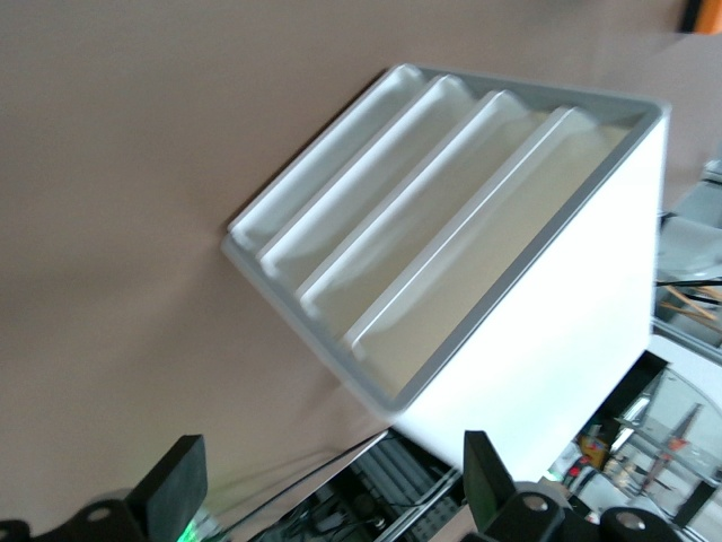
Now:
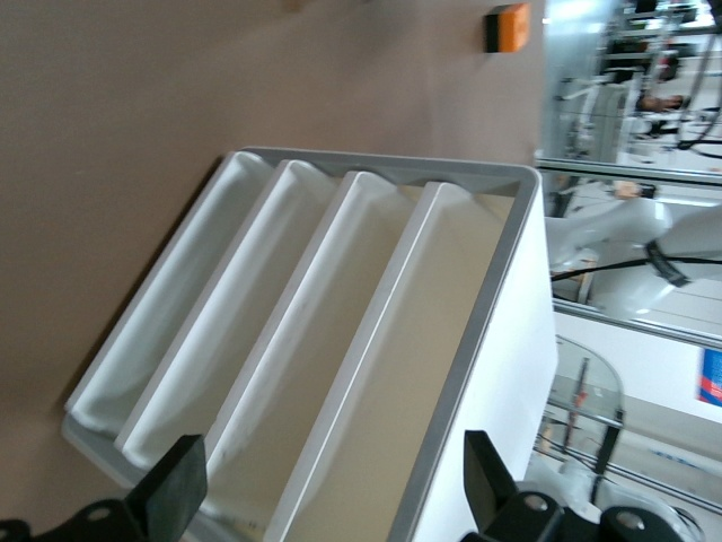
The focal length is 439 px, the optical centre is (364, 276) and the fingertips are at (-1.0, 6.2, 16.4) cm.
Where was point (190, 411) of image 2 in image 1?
[311, 256]
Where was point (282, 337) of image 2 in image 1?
[396, 211]
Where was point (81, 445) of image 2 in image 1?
[233, 254]
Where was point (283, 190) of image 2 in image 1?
[429, 102]
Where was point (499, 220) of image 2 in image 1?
[610, 148]
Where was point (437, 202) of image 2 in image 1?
[561, 126]
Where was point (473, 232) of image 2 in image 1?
[585, 159]
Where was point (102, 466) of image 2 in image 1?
[245, 274]
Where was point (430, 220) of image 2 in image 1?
[550, 141]
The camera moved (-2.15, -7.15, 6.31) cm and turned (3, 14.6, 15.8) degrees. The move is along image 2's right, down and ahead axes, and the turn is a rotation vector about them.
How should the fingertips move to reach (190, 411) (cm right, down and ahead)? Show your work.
In image 1: (311, 256)
Lens distortion: small
Corrected for the turn = (311, 256) rotated by (-3, -14.6, -15.8) degrees = (192, 311)
Parallax in y = 311 - 411 = -100 px
Pixels from centre = 311 - 276 = 35 px
Depth = (focal length × move down - pixels from centre × move ahead) / parallax = (439 × (-7.15) - 35 × 6.31) / (-100) = (-3138.85 - 220.85) / (-100) = -3359.7 / (-100) = 33.6 cm
Right of the camera ≈ -13.5 cm
Down from the camera ≈ 10.5 cm
Offset = (right, down, depth) - fingertips = (-13.5, 10.5, 33.6) - (-1.0, 6.2, 16.4) = (-12.5, 4.3, 17.2) cm
Would closing now pinch that exact spot? no
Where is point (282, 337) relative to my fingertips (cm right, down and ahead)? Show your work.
In image 1: (396, 211)
Lens distortion: small
Corrected for the turn = (396, 211) rotated by (-3, -14.6, -15.8) degrees = (269, 242)
Parallax in y = 242 - 337 = -95 px
Pixels from centre = 242 - 276 = -34 px
Depth = (focal length × move down - pixels from centre × move ahead) / parallax = (439 × (-7.15) - (-34) × 6.31) / (-95) = (-3138.85 - (-214.54)) / (-95) = -2924.31 / (-95) = 30.8 cm
Right of the camera = (x - centre x) × depth / focal length = (282 - 364) × 30.8 / 439 = -5.8 cm
Down from the camera = (y - centre y) × depth / focal length = (337 - 276) × 30.8 / 439 = 4.3 cm
Offset = (right, down, depth) - fingertips = (-5.8, 4.3, 30.8) - (-1.0, 6.2, 16.4) = (-4.8, -1.9, 14.4) cm
Would closing now pinch that exact spot? no
